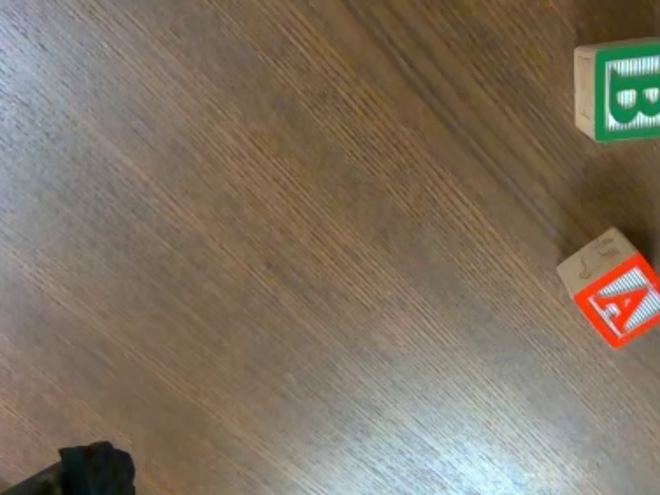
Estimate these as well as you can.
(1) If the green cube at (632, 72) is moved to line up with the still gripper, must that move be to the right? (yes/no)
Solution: no
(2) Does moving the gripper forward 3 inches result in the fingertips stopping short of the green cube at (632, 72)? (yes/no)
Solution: yes
